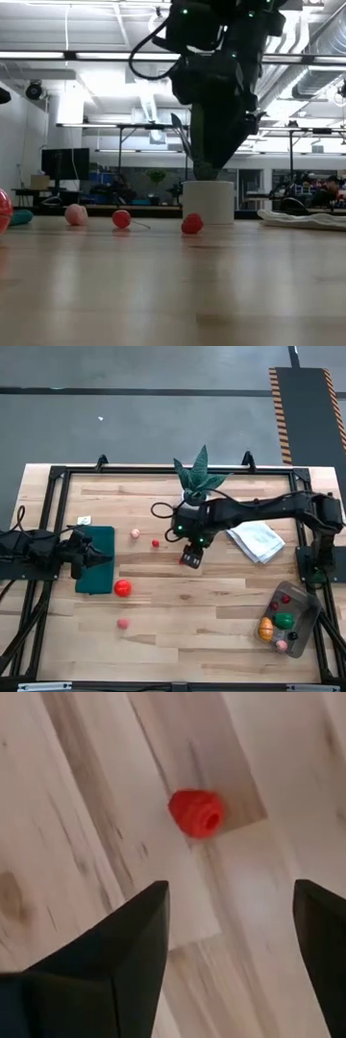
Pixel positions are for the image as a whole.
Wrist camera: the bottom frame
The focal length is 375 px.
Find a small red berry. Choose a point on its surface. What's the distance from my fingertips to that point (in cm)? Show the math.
Where the fingertips would meet: pixel (238, 895), depth ≈ 10.9 cm
Small red berry: pixel (196, 813), depth ≈ 17.2 cm
Ahead = object depth - fingertip depth = 17.2 - 10.9 = 6.3 cm
Right of the fingertips ≈ -1.3 cm
Down from the fingertips ≈ -2.7 cm
Straight-line distance = sqrt(ahead^2 + right^2 + down^2) = sqrt(6.3^2 + (-1.3)^2 + (-2.7)^2) = 7.0 cm
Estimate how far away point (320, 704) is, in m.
0.177
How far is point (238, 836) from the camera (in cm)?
19.1
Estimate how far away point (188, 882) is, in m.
0.198
